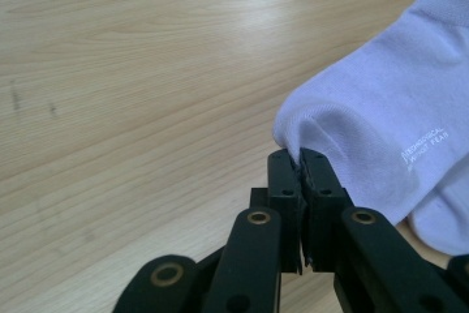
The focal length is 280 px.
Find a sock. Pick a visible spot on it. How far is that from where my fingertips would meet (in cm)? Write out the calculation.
Where the fingertips would meet: at (290, 175), depth: about 11.4 cm
Sock: at (404, 106), depth: about 14.4 cm
Forward = object depth - fingertip depth = 14.4 - 11.4 = 3.0 cm
Right of the fingertips: about 6.1 cm
Down from the fingertips: about -3.3 cm
Straight-line distance = sqrt(forward^2 + right^2 + down^2) = sqrt(3.0^2 + 6.1^2 + (-3.3)^2) = 7.6 cm
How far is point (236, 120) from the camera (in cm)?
21.4
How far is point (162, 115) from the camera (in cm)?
20.9
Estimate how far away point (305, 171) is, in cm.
8.8
